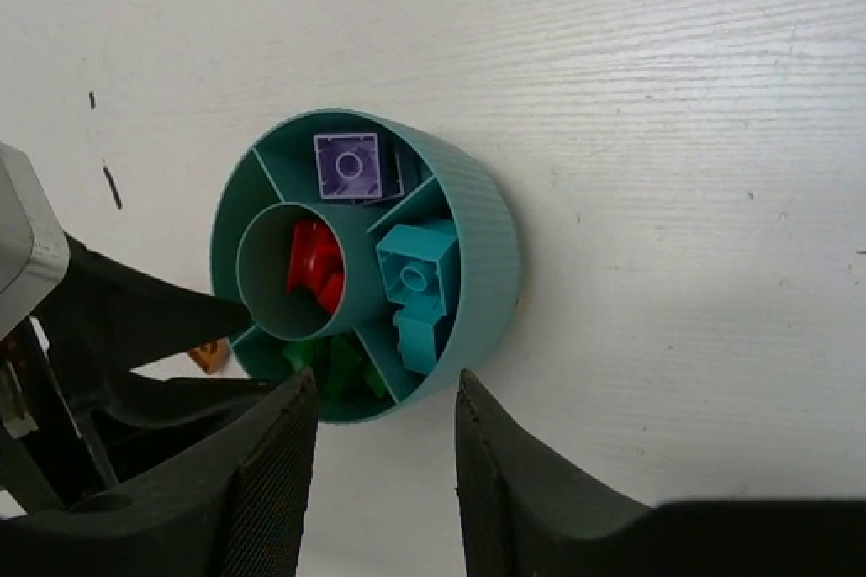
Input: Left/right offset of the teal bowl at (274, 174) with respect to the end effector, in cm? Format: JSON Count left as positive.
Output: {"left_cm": 6.3}
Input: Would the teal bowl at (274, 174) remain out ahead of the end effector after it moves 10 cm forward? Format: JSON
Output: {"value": true}
